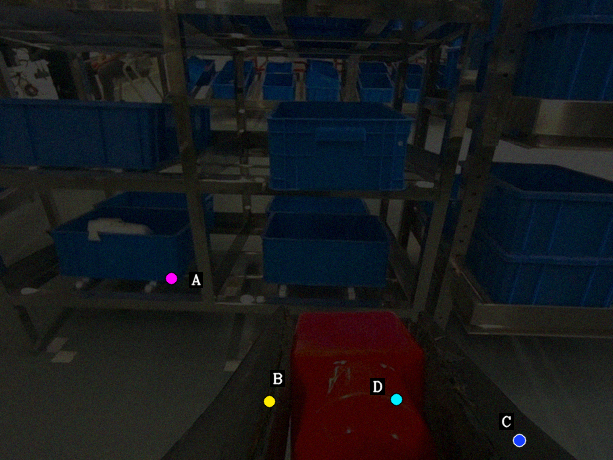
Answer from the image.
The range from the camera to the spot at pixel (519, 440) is 2.4 inches.
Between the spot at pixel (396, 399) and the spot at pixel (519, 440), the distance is 0.8 inches.
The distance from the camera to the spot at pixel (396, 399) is 2.8 inches.
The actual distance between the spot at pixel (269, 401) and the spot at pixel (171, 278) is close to 51.5 inches.
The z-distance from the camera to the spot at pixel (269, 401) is 2.7 inches.
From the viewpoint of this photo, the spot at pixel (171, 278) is 50.7 inches away.
